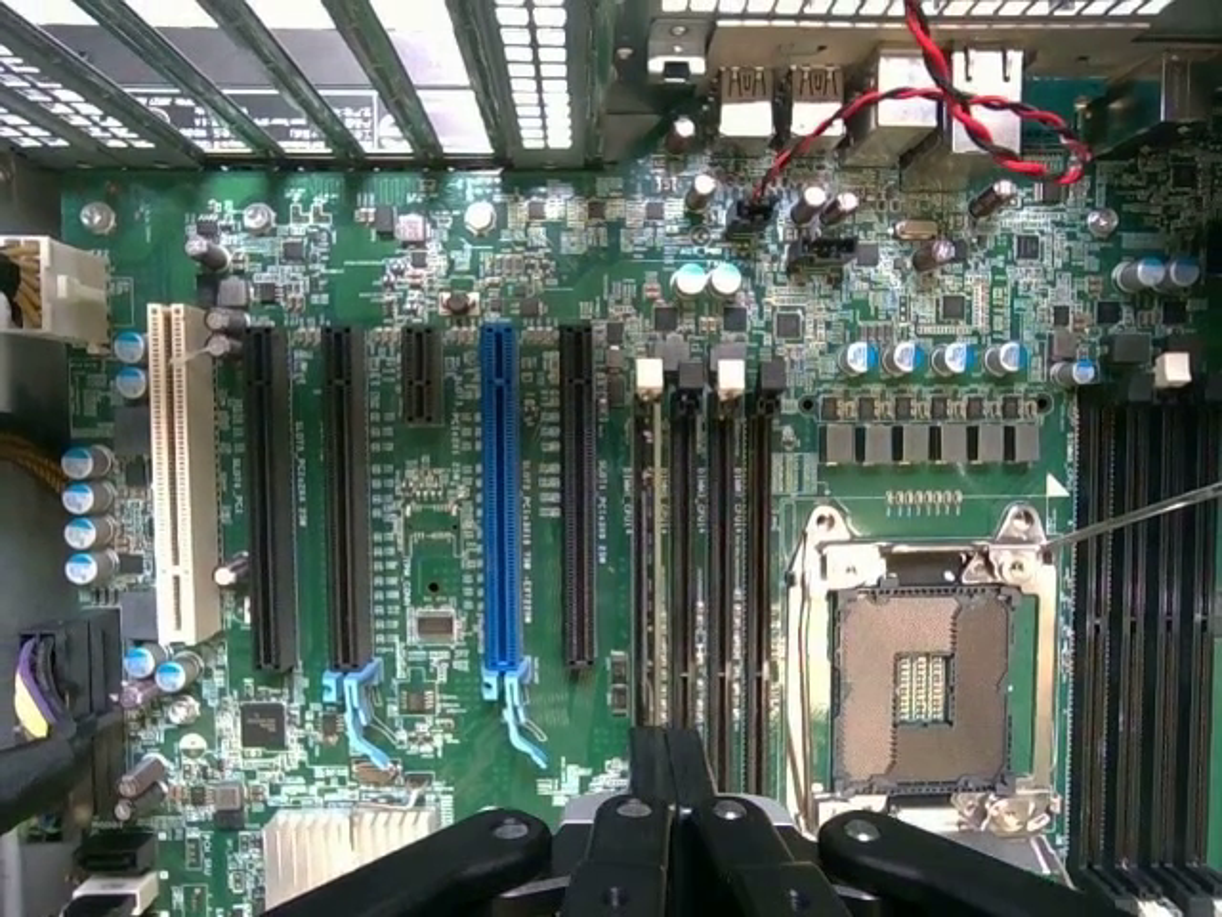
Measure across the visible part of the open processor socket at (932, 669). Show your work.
True size ≈ 7.8 cm
Edges: (785, 669), (1054, 669)
Size in pixels = 1054 - 785 = 269 px
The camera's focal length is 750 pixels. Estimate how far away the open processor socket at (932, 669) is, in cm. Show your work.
Depth = focal length × true size / size in pixels = 750 × 7.8 / 269 = 21.7 cm
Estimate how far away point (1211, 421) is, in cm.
20.9
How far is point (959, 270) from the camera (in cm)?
20.9
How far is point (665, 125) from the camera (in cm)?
20.3
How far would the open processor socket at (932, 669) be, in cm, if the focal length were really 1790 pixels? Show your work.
Depth = focal length × true size / size in pixels = 1790 × 7.8 / 269 = 51.9 cm
